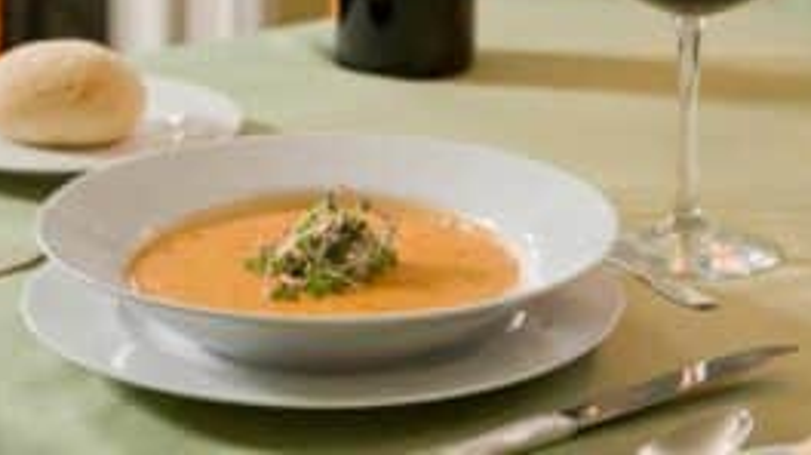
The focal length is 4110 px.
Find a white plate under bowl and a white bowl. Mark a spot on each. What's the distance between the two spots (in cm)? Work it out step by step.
White plate under bowl: at (293, 388), depth ≈ 160.1 cm
White bowl: at (327, 161), depth ≈ 180.3 cm
Gap in the image plane ≈ 8.0 cm
Depth gap = 180.3 - 160.1 = 20.2 cm
Total distance = √(gap in the image plane² + depth gap²) = √(8.0² + 20.2²) = 21.7 cm
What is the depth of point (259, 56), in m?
2.124
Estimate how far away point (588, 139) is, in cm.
197.7
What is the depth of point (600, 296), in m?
1.689
